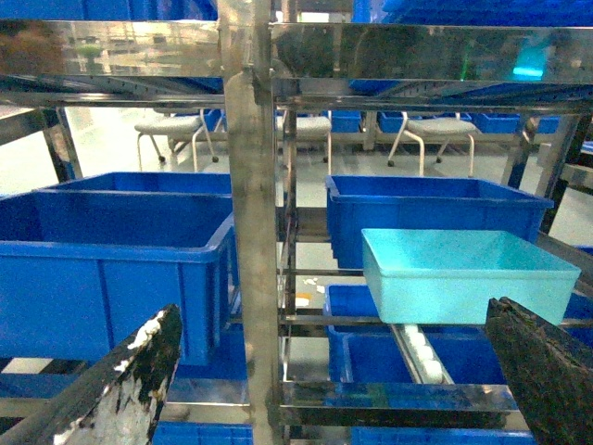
The spot at (250, 222) has a depth from the camera of 0.33 m.
The spot at (192, 307) lies at roughly 0.48 m from the camera.
The image puts the spot at (519, 236) at a depth of 0.85 m.
Straight-line distance, the spot at (519, 236) to the spot at (270, 213): 0.73 m.
The depth of the spot at (426, 324) is 0.63 m.
From where the picture was taken, the spot at (112, 318) is about 0.48 m away.
The depth of the spot at (270, 213) is 0.33 m.
